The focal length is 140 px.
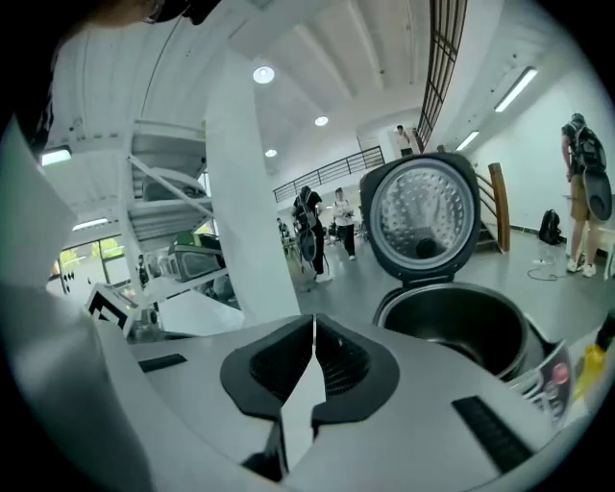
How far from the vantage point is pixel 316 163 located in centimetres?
571.4

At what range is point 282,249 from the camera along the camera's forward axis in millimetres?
792

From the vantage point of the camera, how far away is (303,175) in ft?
19.97

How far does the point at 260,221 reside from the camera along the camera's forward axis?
0.70 m

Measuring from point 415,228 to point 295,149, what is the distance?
7084 mm

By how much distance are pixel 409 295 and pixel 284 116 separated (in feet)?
21.21

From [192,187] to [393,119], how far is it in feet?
21.84

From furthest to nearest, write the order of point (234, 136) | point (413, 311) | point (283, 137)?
1. point (283, 137)
2. point (234, 136)
3. point (413, 311)

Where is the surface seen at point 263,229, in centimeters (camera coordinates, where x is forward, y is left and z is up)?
(70.8, 25.9, 7.8)

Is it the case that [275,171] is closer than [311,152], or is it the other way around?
[311,152]

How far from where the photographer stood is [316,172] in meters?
5.85

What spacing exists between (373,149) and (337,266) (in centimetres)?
482.7

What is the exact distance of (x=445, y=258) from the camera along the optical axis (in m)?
0.26

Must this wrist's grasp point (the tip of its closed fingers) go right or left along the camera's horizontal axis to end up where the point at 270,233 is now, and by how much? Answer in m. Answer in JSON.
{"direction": "left", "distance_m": 0.225}

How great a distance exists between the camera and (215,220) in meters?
0.66

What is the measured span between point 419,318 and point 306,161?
679.1cm

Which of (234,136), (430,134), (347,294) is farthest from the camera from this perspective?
(430,134)

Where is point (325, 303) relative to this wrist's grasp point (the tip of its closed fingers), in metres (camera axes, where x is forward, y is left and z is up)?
(1.570, -0.135, -0.658)

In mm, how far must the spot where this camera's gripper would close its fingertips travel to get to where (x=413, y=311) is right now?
279

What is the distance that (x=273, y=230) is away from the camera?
755mm

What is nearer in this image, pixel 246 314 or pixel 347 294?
pixel 246 314

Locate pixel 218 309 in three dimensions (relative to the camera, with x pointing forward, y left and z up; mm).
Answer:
(1128, 891, -606)

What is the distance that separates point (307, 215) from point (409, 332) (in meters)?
1.91

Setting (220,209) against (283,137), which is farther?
(283,137)

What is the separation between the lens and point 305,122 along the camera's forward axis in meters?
4.92

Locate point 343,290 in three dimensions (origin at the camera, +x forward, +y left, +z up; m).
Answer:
(1.885, -0.390, -0.625)

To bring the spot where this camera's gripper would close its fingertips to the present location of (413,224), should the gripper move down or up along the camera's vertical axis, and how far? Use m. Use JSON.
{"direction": "up", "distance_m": 0.096}
